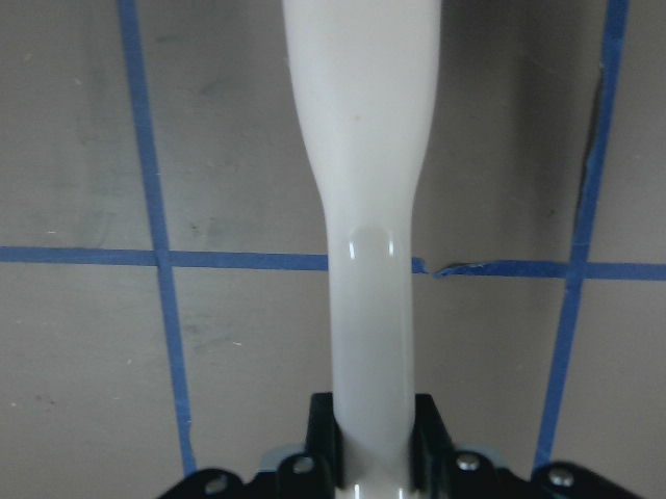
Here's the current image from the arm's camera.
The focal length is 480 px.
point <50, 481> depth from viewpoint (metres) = 0.36
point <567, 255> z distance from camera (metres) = 0.27
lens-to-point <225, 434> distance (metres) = 0.33
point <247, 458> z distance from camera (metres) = 0.34
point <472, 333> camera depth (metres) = 0.29
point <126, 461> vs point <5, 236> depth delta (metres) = 0.05
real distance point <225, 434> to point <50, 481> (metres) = 0.15
